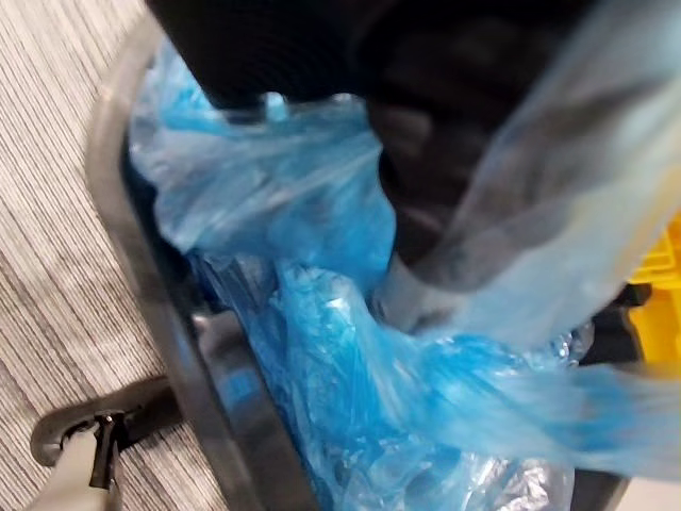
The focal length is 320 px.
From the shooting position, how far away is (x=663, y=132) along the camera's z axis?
6.0 centimetres

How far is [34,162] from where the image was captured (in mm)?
387

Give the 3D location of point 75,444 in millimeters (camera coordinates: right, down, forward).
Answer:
(-325, 211, 377)

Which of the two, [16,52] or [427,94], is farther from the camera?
[16,52]

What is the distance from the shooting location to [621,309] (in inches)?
8.99

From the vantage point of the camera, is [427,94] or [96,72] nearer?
[427,94]

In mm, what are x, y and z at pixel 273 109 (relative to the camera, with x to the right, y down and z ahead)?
(-21, -43, 88)

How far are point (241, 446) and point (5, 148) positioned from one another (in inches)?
18.84

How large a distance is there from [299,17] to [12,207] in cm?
50.5

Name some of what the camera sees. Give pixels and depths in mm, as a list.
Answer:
- dark trash can (171, 309): 118 mm

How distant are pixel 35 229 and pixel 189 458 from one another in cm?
35.7

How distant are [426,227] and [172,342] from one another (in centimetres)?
9.4

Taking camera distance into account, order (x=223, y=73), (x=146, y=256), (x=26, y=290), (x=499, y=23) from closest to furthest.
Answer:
(x=499, y=23)
(x=223, y=73)
(x=146, y=256)
(x=26, y=290)

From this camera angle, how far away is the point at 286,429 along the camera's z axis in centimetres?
14.6

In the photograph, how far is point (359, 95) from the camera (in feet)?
0.22

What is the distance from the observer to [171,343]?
11.2cm

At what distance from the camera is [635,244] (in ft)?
0.27

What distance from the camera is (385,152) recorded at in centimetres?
7.3
